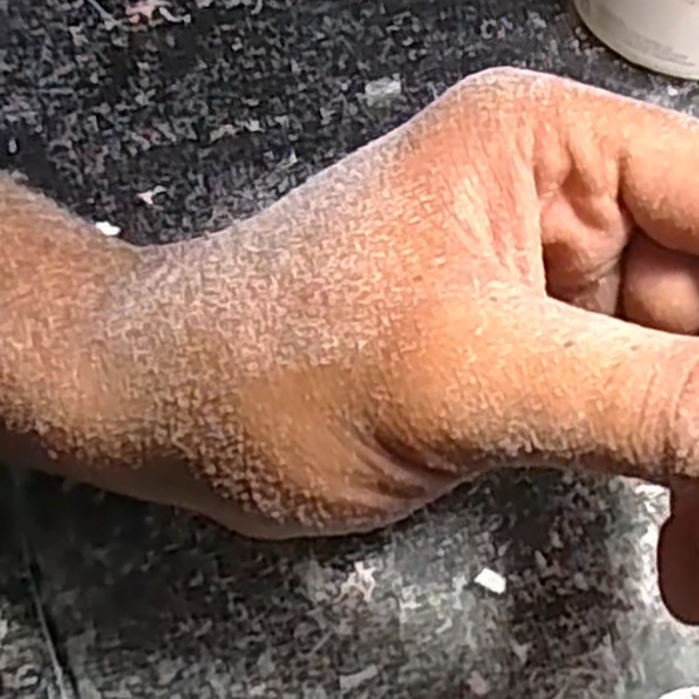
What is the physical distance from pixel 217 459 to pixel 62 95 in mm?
201

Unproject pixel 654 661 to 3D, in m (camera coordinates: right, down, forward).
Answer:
(0.067, 0.067, 0.213)

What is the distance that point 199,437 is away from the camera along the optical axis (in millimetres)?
157

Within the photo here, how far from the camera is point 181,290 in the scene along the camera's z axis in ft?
0.54

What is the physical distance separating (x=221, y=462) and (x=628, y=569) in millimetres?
114

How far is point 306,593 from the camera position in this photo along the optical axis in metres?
0.23

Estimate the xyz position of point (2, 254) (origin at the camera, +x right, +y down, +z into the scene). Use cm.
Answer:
(-6.3, -1.8, 18.7)

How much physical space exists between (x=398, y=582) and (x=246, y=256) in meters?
0.10

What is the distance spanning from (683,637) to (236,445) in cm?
12.3

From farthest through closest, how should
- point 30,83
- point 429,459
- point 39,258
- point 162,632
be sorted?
point 30,83
point 162,632
point 39,258
point 429,459

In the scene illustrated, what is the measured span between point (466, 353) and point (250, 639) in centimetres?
11.4

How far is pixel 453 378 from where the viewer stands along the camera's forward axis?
5.14 inches

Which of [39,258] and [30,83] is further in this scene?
[30,83]

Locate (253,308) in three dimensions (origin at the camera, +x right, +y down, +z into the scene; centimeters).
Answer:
(-1.4, -0.7, 15.3)

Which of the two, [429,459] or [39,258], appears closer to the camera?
[429,459]

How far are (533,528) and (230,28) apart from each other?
8.02 inches

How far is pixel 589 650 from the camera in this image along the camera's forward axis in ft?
0.71

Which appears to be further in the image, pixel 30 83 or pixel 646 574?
pixel 30 83

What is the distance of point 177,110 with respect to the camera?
0.31 meters

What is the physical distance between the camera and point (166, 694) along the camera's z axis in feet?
0.71

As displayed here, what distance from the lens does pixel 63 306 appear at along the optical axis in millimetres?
178

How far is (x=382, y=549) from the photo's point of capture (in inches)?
9.03

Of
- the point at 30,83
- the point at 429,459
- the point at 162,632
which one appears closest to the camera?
the point at 429,459
